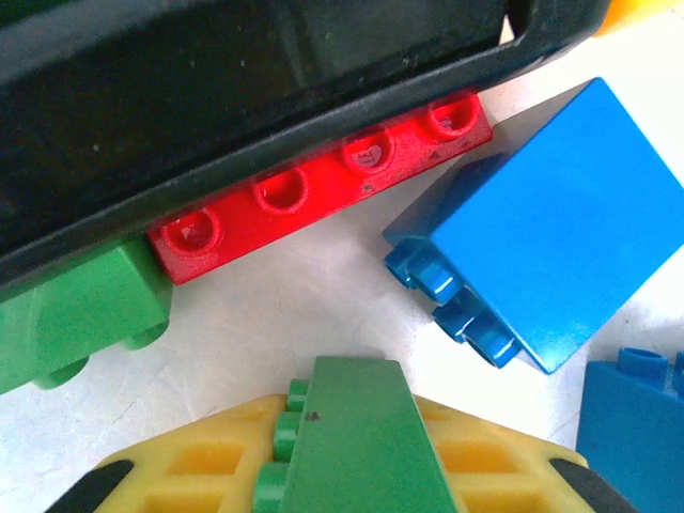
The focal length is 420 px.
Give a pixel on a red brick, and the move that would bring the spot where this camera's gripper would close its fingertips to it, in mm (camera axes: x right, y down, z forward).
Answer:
(321, 198), offset (-3, -45, -21)

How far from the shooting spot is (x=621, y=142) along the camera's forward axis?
0.067 metres

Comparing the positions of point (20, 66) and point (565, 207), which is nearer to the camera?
point (20, 66)

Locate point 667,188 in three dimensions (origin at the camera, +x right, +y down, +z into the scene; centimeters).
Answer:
(5.5, -1.1, 6.8)

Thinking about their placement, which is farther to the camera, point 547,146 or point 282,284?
point 282,284

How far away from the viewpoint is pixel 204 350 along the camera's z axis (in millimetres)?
92

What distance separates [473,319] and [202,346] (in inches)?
2.24

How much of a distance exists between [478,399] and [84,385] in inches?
3.51

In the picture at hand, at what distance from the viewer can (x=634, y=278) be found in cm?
6.9

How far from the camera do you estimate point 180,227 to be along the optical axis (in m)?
0.069

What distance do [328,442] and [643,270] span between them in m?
0.058

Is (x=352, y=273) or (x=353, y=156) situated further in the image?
(x=352, y=273)

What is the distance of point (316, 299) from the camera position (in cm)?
9.4

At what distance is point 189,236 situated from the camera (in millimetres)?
70

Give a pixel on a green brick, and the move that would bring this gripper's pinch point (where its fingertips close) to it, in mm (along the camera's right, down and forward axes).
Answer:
(358, 444), offset (2, -8, -33)

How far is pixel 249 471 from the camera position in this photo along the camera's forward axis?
6.0cm

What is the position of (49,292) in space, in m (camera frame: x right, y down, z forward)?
(-0.043, 0.005, 0.063)

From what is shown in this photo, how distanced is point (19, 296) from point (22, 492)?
0.055 metres

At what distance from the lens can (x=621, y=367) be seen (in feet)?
0.319
